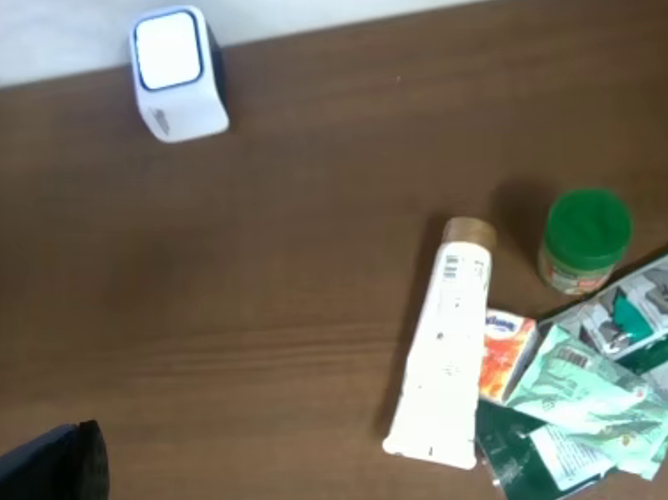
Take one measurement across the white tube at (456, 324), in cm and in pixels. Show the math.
Physical size: about 20.9 cm
Endpoints: (428, 459), (478, 220)
Apparent size = sqrt((478 - 428)^2 + (459 - 220)^2) = 244 px
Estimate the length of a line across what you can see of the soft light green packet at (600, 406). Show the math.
Physical size: about 6.6 cm
Endpoints: (580, 440), (624, 369)
Apparent size = sqrt((624 - 580)^2 + (440 - 369)^2) = 84 px
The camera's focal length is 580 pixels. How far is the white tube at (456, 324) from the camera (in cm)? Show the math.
Distance = focal length * physical size / apparent size = 580 * 20.9 / 244 = 49.7 cm
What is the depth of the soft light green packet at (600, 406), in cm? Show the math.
Distance = focal length * physical size / apparent size = 580 * 6.6 / 84 = 45.6 cm
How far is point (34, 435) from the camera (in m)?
0.544
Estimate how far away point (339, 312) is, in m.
0.551
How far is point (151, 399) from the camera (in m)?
0.541
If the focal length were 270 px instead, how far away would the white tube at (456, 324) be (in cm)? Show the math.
Distance = focal length * physical size / apparent size = 270 * 20.9 / 244 = 23.1 cm
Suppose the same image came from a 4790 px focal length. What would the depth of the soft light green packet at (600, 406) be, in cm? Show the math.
Distance = focal length * physical size / apparent size = 4790 * 6.6 / 84 = 376.4 cm
